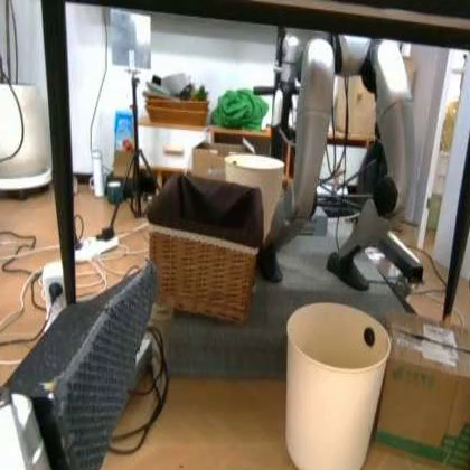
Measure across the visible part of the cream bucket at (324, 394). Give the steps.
Real size ≈ 19.9 cm
Edges: (285, 394), (381, 394)
Apparent size = 381 − 285 = 96 px
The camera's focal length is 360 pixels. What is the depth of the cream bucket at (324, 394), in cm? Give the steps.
Distance from the camera = focal length × real size ÷ apparent size = 360 × 19.9 ÷ 96 = 74.6 cm
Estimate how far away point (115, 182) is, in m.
2.288
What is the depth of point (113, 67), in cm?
242.2
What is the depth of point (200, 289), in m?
1.038
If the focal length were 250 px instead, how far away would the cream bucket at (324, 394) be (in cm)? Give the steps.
Distance from the camera = focal length × real size ÷ apparent size = 250 × 19.9 ÷ 96 = 51.8 cm
